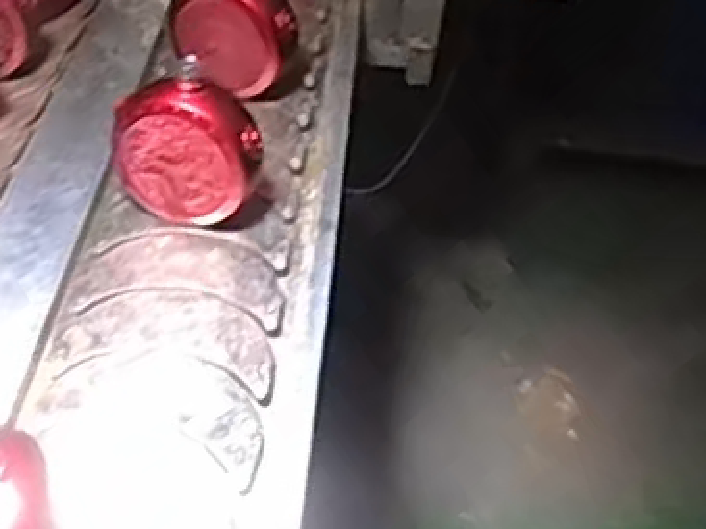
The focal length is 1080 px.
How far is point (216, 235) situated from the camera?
997 mm

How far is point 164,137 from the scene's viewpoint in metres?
0.944

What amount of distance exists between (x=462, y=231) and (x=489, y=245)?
0.057 m

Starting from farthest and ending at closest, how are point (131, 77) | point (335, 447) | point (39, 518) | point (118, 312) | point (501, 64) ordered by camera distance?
point (501, 64)
point (335, 447)
point (131, 77)
point (118, 312)
point (39, 518)

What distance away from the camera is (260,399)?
33.90 inches

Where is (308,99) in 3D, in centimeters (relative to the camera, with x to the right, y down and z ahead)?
(-4.8, -17.8, 116.9)

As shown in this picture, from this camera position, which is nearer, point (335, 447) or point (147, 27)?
point (147, 27)

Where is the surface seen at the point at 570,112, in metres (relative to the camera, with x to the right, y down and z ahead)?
(0.429, -0.305, 2.241)

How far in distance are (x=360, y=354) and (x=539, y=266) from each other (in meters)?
0.464

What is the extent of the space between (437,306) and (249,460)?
1093 millimetres

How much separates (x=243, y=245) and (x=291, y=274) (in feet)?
0.189

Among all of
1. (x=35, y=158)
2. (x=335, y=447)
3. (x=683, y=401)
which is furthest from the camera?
(x=683, y=401)

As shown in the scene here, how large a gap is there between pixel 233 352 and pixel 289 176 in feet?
0.789

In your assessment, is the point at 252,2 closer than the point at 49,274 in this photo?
No

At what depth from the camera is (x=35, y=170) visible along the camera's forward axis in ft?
3.329

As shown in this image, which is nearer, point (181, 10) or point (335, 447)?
point (181, 10)

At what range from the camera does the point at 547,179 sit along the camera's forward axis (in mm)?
2301

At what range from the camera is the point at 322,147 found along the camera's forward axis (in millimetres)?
1102

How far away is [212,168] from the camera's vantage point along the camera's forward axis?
94.5 centimetres

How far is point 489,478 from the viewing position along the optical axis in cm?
170.2

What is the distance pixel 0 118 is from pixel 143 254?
10.55 inches

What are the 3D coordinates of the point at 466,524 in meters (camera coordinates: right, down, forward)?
(0.166, 0.386, 1.659)

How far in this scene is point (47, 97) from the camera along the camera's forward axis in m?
1.126
